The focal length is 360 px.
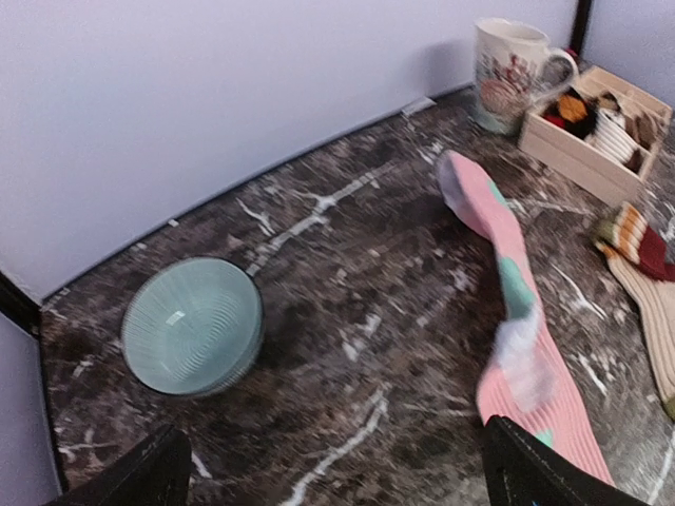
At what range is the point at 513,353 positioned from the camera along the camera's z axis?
208 mm

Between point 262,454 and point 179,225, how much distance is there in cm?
26.5

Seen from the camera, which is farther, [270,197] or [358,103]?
[358,103]

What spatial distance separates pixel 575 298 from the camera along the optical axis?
273 mm

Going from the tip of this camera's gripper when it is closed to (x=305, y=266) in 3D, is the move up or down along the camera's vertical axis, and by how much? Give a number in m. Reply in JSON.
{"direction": "up", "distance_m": 0.043}

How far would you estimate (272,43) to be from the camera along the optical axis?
0.35 meters

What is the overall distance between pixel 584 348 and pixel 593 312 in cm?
3.9

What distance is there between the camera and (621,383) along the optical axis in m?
0.22

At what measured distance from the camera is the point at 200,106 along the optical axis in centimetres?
35.3

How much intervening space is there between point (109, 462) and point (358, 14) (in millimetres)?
530

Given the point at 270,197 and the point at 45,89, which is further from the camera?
the point at 270,197

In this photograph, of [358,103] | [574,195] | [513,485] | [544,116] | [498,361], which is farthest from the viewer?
[358,103]

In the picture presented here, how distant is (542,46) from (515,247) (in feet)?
0.88

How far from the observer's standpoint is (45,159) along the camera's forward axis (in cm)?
28.3

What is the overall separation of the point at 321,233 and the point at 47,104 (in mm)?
305

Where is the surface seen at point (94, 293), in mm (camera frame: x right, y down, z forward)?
(-257, 43, 339)

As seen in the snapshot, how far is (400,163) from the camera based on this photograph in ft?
1.33

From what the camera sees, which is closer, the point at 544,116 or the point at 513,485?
the point at 513,485

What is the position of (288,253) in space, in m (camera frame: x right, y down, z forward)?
(-0.038, -0.001, 0.342)

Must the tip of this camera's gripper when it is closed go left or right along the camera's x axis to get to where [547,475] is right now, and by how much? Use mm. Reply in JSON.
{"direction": "right", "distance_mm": 44}

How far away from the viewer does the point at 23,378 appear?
29.6 centimetres

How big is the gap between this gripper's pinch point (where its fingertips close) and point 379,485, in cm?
15.8

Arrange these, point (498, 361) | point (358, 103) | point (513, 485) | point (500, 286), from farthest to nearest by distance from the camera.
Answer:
point (358, 103) > point (500, 286) > point (498, 361) > point (513, 485)

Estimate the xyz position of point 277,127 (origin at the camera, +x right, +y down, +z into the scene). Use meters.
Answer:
(-0.062, -0.156, 0.423)

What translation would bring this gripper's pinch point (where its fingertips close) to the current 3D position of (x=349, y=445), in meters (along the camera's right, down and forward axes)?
(0.012, 0.079, 0.137)

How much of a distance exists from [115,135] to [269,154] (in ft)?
0.63

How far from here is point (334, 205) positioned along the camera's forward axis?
37.6 cm
